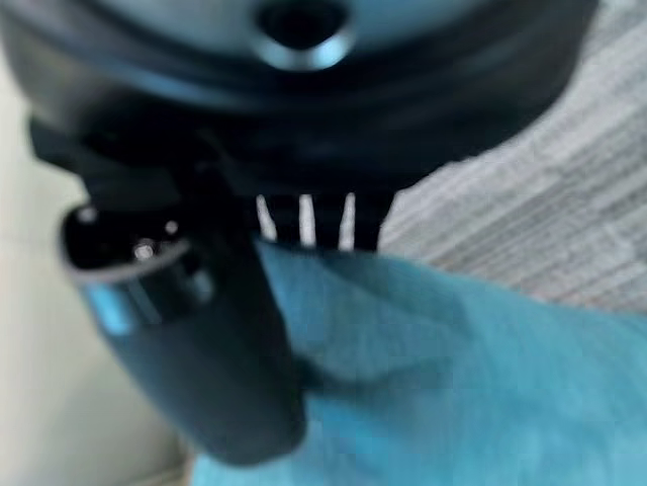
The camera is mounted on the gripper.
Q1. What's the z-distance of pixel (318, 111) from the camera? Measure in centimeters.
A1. Estimated at 4.5 cm.

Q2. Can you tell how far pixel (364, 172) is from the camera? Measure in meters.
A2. I'd say 0.061 m.

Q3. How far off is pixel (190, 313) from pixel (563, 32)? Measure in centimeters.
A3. I get 8.5 cm.

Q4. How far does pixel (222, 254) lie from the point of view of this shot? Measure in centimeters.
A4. 8.0 cm from the camera.

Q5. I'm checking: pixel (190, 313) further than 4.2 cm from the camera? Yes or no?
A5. Yes

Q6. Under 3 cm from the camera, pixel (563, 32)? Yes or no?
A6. No

